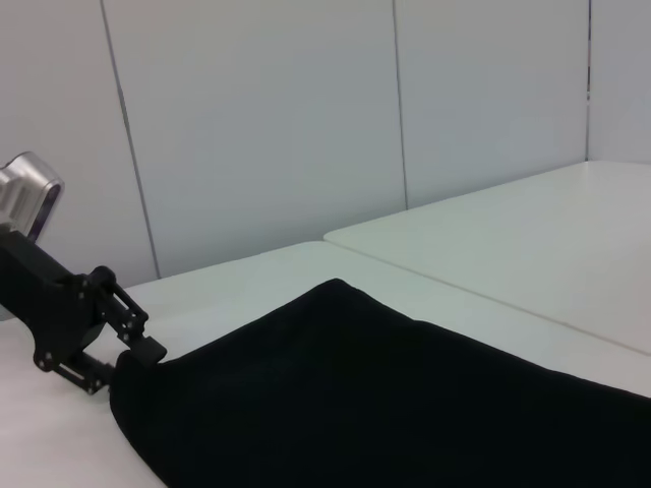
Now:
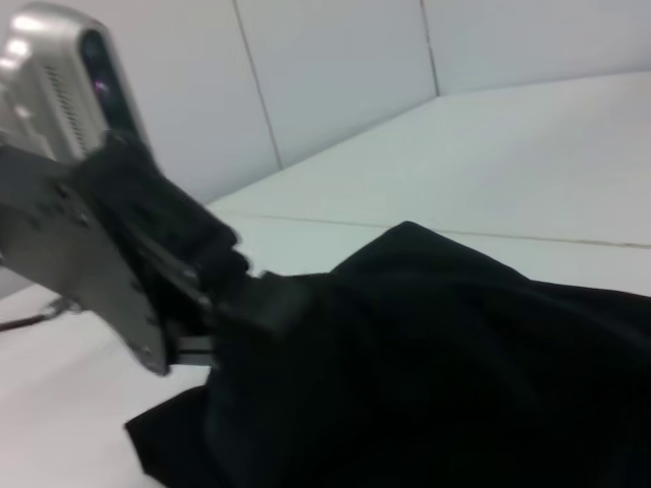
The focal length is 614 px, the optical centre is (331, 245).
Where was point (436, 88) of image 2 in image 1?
[586, 154]
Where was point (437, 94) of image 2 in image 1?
[586, 158]
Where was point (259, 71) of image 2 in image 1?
[406, 108]
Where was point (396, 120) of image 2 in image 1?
[537, 178]
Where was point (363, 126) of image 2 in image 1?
[500, 179]
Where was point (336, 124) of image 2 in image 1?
[472, 172]
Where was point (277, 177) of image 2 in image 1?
[401, 217]
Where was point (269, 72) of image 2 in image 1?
[415, 110]
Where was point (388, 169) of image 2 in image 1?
[523, 236]
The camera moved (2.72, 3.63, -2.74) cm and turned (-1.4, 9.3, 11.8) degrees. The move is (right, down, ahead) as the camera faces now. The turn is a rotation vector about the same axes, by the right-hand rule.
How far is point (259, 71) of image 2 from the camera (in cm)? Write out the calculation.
Match in image 1: (406, 108)
Lens distortion: small
Corrected for the turn = (406, 108) rotated by (1.4, -9.3, -11.8) degrees = (276, 90)
Shift in y = 90 − 71 = 19 px
Pixels from centre = 90 − 245 = -155 px
Depth = (focal length × move down − pixels from centre × move ahead) ÷ shift = (614 × 3.63 − (-155) × (-2.74)) ÷ 19 = (2228.82 − 424.7) ÷ 19 = 1804.12 ÷ 19 = 95.0 cm
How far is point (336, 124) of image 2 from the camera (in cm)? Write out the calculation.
Match in image 1: (472, 172)
Lens distortion: small
Corrected for the turn = (472, 172) rotated by (1.4, -9.3, -11.8) degrees = (352, 142)
Shift in y = 142 − 124 = 18 px
Pixels from centre = 142 − 245 = -103 px
Depth = (focal length × move down − pixels from centre × move ahead) ÷ shift = (614 × 3.63 − (-103) × (-2.74)) ÷ 18 = (2228.82 − 282.22) ÷ 18 = 1946.6 ÷ 18 = 108.1 cm
